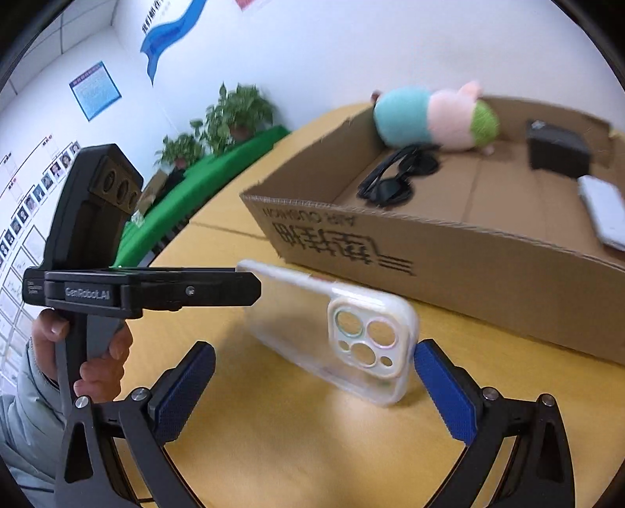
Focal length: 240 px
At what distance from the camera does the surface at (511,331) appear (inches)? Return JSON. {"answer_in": 4.6}
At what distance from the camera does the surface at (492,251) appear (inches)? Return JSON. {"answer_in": 3.6}
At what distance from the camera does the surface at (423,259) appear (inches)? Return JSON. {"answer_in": 5.1}
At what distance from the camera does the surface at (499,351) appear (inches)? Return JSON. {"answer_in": 4.5}
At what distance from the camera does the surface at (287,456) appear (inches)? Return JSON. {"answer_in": 4.8}
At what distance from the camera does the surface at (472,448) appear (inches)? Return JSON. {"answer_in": 1.4}
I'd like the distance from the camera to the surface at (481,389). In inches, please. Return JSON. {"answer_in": 2.3}
